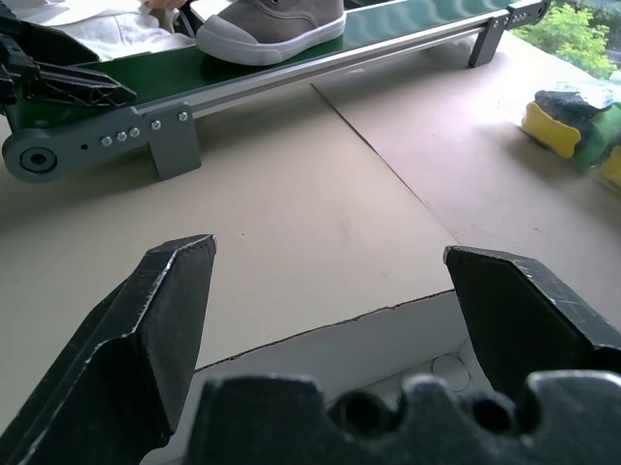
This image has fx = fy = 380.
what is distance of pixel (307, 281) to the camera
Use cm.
29.2
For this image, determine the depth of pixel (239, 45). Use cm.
33.6
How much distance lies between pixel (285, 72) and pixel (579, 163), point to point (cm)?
32.6
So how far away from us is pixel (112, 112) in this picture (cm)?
27.9
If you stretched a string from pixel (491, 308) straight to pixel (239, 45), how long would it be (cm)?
32.8
